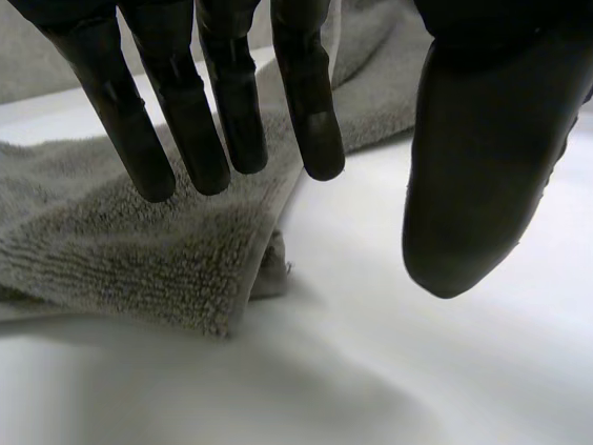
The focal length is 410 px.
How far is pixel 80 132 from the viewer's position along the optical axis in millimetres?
466

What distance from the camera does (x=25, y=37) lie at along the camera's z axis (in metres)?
0.61

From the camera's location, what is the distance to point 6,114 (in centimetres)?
56.5

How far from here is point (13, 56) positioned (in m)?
0.61

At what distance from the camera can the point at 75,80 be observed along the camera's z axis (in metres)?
0.68
